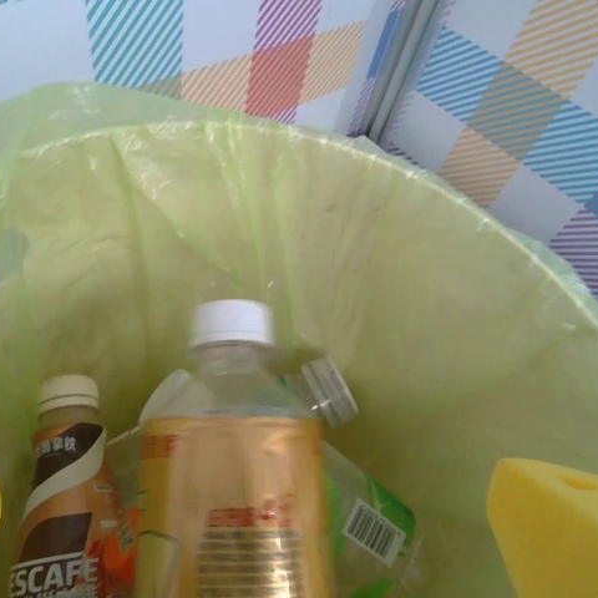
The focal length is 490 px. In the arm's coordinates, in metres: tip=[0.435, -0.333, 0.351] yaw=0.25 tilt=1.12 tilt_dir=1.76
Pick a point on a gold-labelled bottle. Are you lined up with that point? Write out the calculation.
Gold-labelled bottle: at (234, 486)
Going straight down, the gripper lands at: (213, 553)
Offset right in the picture ≈ 0.006 m
Offset up in the picture ≈ 0.018 m
Picture right, in the arm's axes = (cos(yaw), sin(yaw)) = (cos(0.25), sin(0.25)) = (0.969, 0.247)
Picture up, in the arm's axes = (-sin(yaw), cos(yaw)) = (-0.247, 0.969)
Move = offset right × picture right + offset up × picture up = 0.006 × (0.969, 0.247) + 0.018 × (-0.247, 0.969) = (0.001, 0.019) m
New position = tip + move = (0.435, -0.333) + (0.001, 0.019) = (0.436, -0.314) m
Distance to move = √(0.001² + 0.019²) = 0.019 m
Lined up (within 0.02 m)? 0.019 < 0.02, so yes
